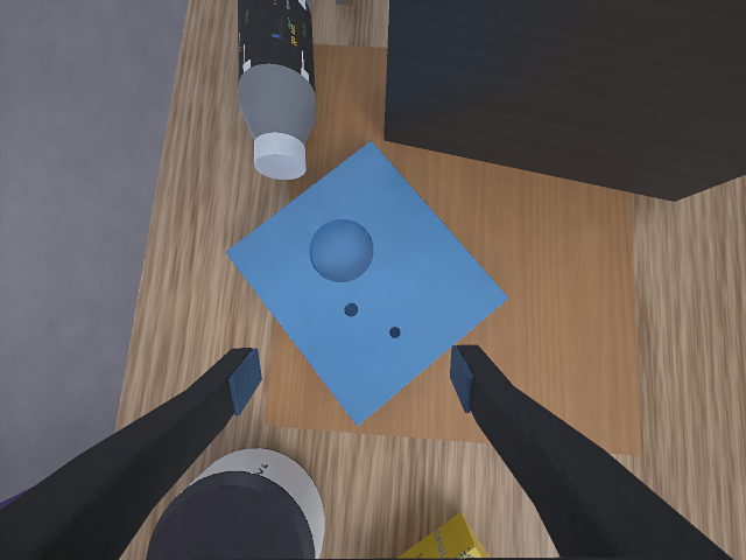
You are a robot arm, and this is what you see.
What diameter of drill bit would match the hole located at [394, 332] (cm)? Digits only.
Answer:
0.7
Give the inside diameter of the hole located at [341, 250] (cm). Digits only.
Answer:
4.0
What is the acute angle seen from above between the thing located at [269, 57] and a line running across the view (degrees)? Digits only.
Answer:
86
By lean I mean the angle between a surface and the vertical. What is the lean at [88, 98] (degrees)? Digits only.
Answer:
0
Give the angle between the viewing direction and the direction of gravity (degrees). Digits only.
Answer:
7
